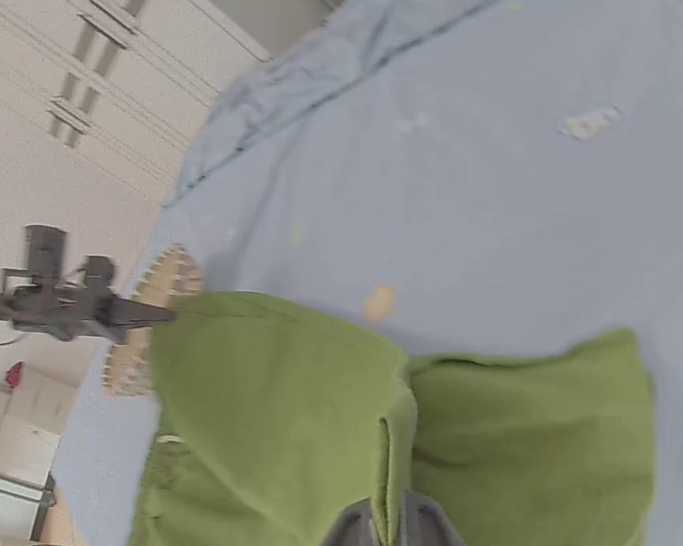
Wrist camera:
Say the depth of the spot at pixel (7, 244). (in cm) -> 234.2
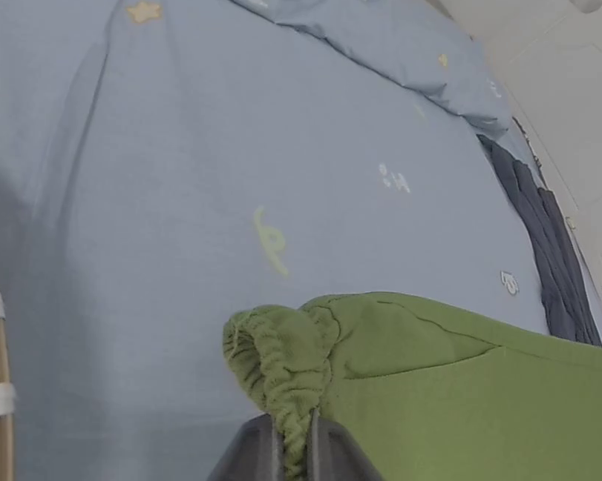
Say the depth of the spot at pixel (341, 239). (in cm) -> 31.3
